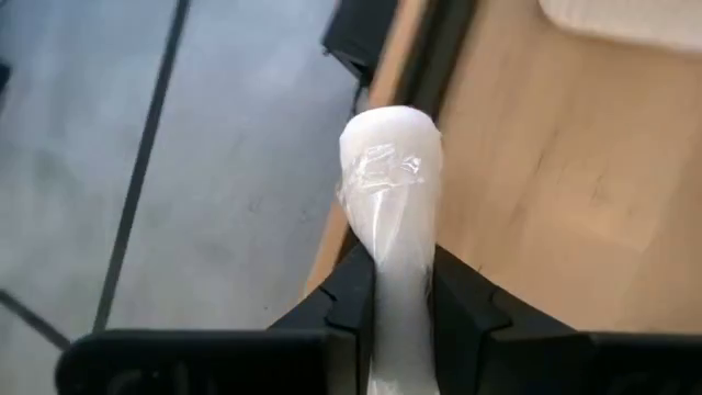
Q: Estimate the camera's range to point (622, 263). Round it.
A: Roughly 15cm
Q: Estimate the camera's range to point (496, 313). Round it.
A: Roughly 7cm
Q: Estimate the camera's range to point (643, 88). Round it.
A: Roughly 15cm
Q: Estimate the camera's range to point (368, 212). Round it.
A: Roughly 9cm
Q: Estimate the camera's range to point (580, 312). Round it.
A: Roughly 15cm
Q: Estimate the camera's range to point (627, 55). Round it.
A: Roughly 15cm
